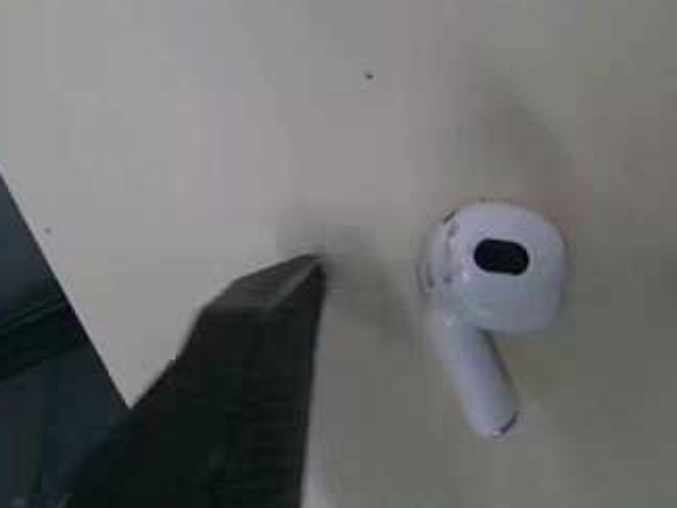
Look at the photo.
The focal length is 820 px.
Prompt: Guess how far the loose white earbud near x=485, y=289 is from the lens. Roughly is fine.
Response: About 10 centimeters.

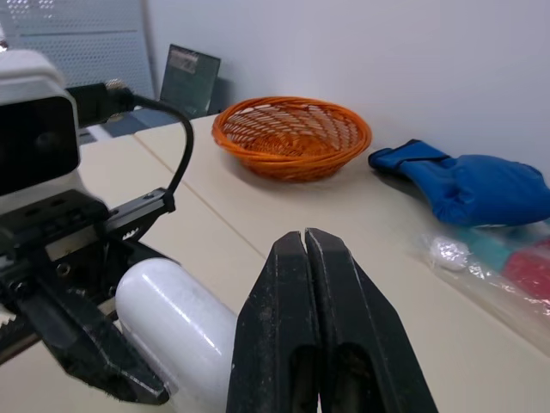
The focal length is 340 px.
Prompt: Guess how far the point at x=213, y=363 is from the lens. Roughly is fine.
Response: About 8 centimeters.

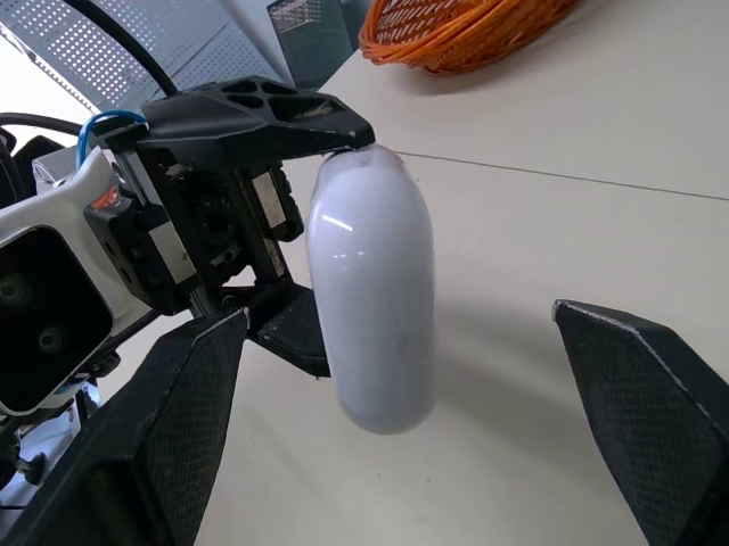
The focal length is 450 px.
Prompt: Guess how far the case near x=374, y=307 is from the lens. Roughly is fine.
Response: About 9 centimeters.

